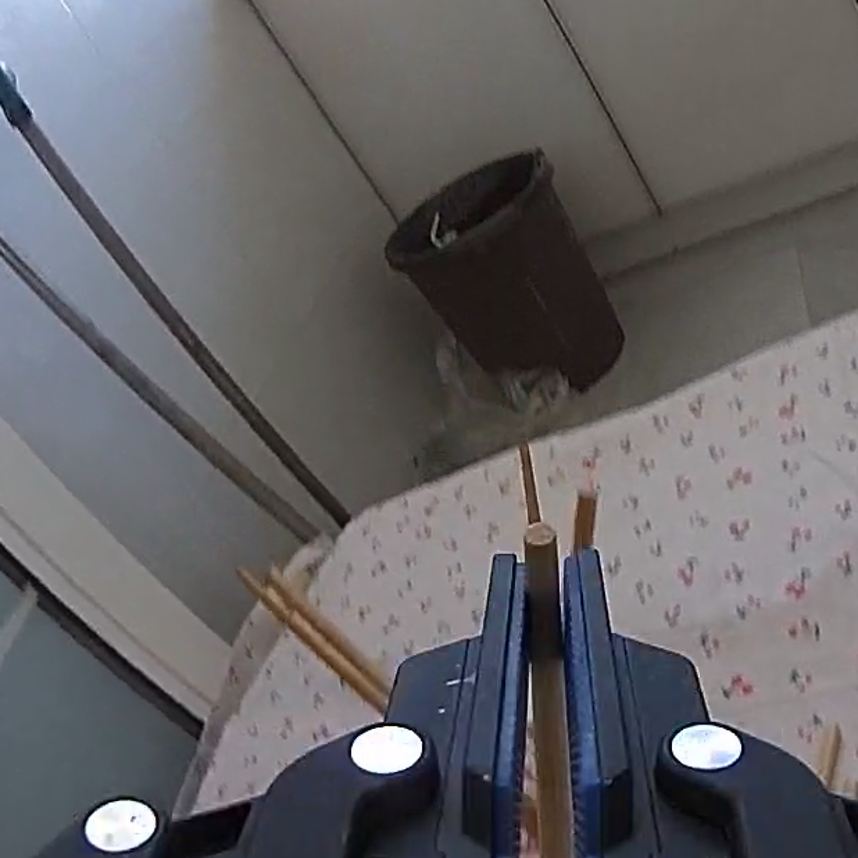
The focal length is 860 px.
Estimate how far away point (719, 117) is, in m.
1.195
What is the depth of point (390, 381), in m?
1.235
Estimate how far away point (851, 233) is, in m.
1.176
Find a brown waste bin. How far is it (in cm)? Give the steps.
Position in the image: (494, 254)
Edge pixels: (440, 317), (586, 254)
Size in pixels = sqrt((586 - 440)**2 + (317 - 254)**2) = 159 px
Real size ~ 21.5 cm
Depth = focal length * real size / size in pixels = 860 * 21.5 / 159 = 116.3 cm
